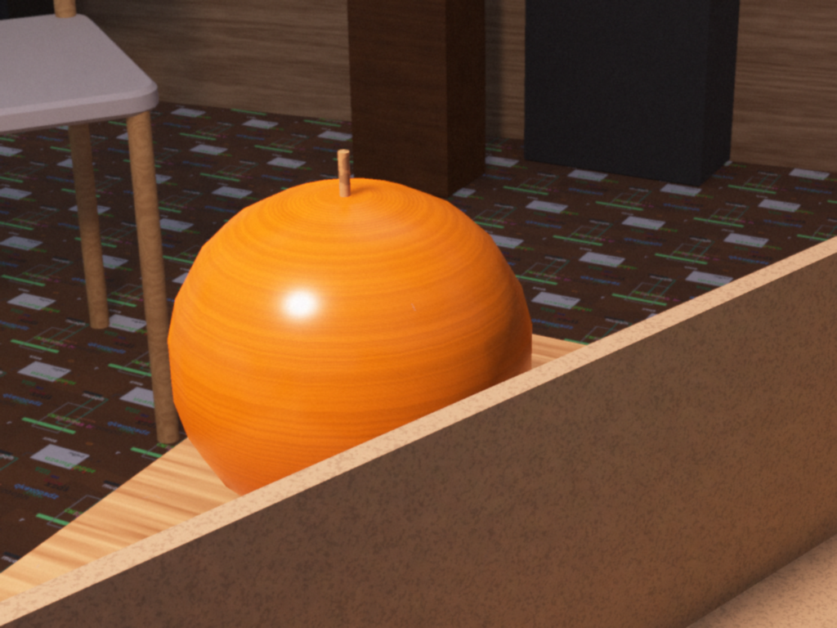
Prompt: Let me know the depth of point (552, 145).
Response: around 2.97m

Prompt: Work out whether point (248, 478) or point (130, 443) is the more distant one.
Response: point (130, 443)

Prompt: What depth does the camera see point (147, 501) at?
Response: around 0.39m

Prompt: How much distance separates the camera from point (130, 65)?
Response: around 1.95m

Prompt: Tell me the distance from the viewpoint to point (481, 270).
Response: around 0.35m

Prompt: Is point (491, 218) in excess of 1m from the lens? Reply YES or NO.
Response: YES

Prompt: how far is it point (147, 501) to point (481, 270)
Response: around 0.10m

